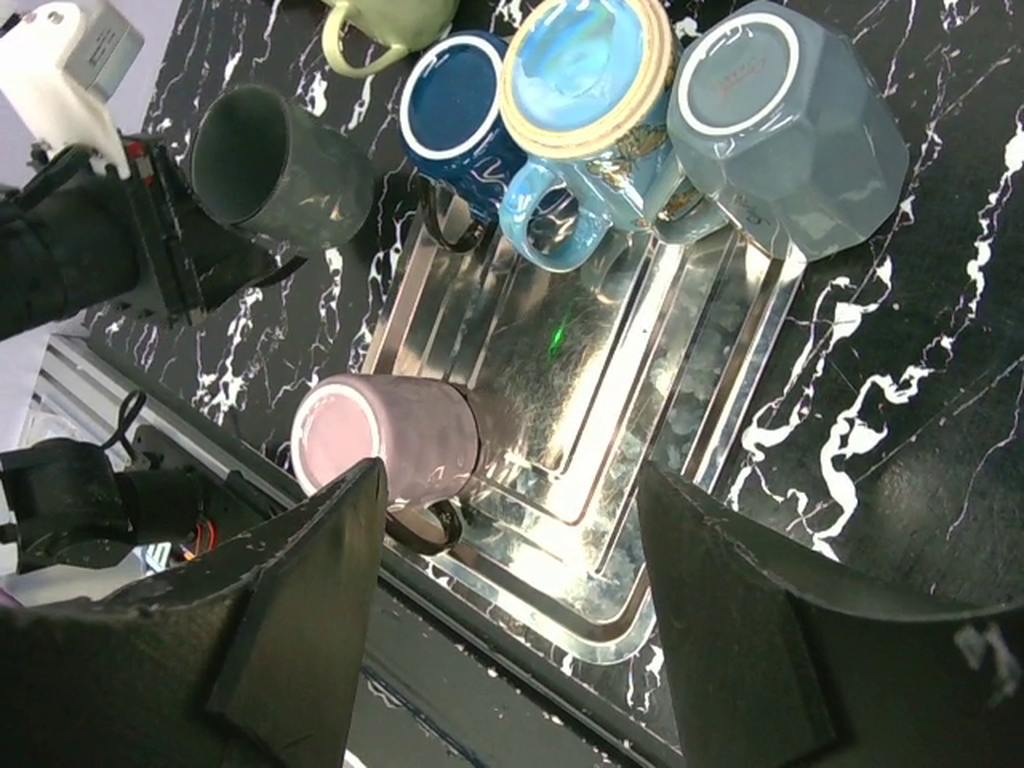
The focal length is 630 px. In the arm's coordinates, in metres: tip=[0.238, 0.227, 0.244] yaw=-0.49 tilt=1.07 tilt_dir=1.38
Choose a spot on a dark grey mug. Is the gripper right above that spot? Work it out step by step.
Dark grey mug: pixel (304, 200)
Where the gripper would land: (715, 469)
Offset right in the picture ~ -0.219 m
Offset up in the picture ~ 0.169 m
Picture right, in the arm's axes = (cos(yaw), sin(yaw)) = (cos(-0.49), sin(-0.49)) = (0.882, -0.471)
Picture up, in the arm's axes = (-sin(yaw), cos(yaw)) = (0.471, 0.882)
Move = offset right * picture right + offset up * picture up = -0.219 * (0.882, -0.471) + 0.169 * (0.471, 0.882) = (-0.114, 0.252) m
New position = tip + move = (0.238, 0.227) + (-0.114, 0.252) = (0.124, 0.479) m
Distance to move = sqrt((-0.114)**2 + 0.252**2) = 0.277 m
Lined up (within 0.02 m)? 0.277 >= 0.02, so no
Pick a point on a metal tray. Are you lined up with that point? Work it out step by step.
Metal tray: pixel (596, 368)
Where the gripper would land: (715, 469)
Offset right in the picture ~ -0.068 m
Offset up in the picture ~ 0.062 m
Picture right, in the arm's axes = (cos(yaw), sin(yaw)) = (cos(-0.49), sin(-0.49)) = (0.882, -0.471)
Picture up, in the arm's axes = (-sin(yaw), cos(yaw)) = (0.471, 0.882)
Move = offset right * picture right + offset up * picture up = -0.068 * (0.882, -0.471) + 0.062 * (0.471, 0.882) = (-0.031, 0.087) m
New position = tip + move = (0.238, 0.227) + (-0.031, 0.087) = (0.207, 0.314) m
Distance to move = sqrt((-0.031)**2 + 0.087**2) = 0.092 m
Lined up (within 0.02 m)? 0.092 >= 0.02, so no
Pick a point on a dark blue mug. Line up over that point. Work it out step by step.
Dark blue mug: pixel (460, 148)
Where the gripper would land: (715, 469)
Offset right in the picture ~ -0.107 m
Offset up in the picture ~ 0.174 m
Picture right, in the arm's axes = (cos(yaw), sin(yaw)) = (cos(-0.49), sin(-0.49)) = (0.882, -0.471)
Picture up, in the arm's axes = (-sin(yaw), cos(yaw)) = (0.471, 0.882)
Move = offset right * picture right + offset up * picture up = -0.107 * (0.882, -0.471) + 0.174 * (0.471, 0.882) = (-0.012, 0.204) m
New position = tip + move = (0.238, 0.227) + (-0.012, 0.204) = (0.226, 0.431) m
Distance to move = sqrt((-0.012)**2 + 0.204**2) = 0.204 m
Lined up before moving (within 0.02 m)? 0.204 >= 0.02, so no
